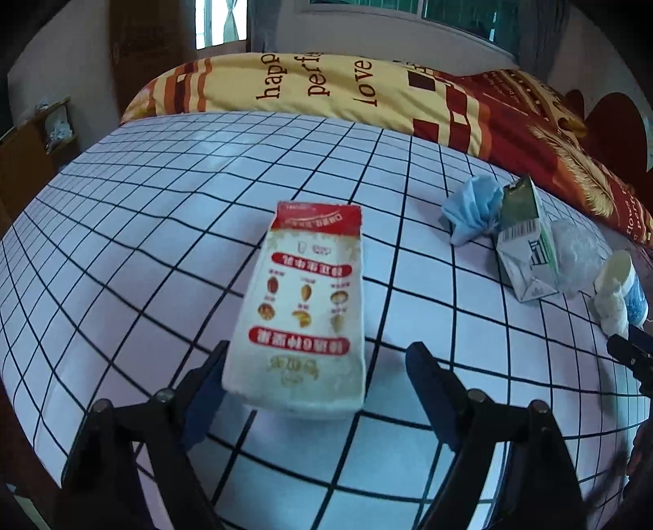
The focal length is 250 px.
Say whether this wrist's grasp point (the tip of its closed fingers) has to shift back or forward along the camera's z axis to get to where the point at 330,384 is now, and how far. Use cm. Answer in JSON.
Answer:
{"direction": "back", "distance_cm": 4.8}

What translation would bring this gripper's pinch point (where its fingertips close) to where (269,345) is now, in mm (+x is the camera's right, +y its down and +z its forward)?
(-18, -9, -41)

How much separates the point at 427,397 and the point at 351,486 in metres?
0.053

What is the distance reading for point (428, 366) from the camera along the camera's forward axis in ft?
0.282

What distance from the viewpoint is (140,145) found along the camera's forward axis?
29.2 centimetres

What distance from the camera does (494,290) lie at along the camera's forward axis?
6.06 inches

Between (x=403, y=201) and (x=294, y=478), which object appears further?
(x=403, y=201)

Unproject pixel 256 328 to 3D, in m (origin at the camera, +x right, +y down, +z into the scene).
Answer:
(-0.024, 0.020, 0.093)

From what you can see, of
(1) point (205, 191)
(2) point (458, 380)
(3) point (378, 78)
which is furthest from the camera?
(3) point (378, 78)

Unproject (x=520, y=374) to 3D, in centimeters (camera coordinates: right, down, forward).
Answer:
(12.8, 6.2, 11.2)

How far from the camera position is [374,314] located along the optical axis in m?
0.138

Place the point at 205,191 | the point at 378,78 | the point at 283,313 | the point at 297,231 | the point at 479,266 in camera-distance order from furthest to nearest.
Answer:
the point at 378,78 → the point at 205,191 → the point at 479,266 → the point at 297,231 → the point at 283,313

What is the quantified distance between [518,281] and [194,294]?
22.2 centimetres

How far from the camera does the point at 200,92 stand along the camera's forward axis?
38.1 cm

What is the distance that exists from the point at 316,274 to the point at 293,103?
1.302 ft

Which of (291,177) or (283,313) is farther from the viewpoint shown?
(291,177)

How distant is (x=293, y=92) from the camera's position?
0.356 metres

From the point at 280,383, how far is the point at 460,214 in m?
0.179

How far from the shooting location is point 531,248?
4.73 inches

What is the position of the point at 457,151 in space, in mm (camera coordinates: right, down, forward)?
(220, -201, 316)

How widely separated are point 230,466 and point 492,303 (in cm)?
18.7

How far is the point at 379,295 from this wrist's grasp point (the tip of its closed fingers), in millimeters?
46

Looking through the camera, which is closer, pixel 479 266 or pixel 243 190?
pixel 479 266

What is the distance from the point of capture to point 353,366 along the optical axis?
87 millimetres

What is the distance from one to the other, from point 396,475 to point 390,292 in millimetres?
104

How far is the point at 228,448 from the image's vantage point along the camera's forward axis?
8.9 centimetres

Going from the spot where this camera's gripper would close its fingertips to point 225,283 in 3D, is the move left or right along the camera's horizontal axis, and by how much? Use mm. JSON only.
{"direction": "left", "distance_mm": 57}
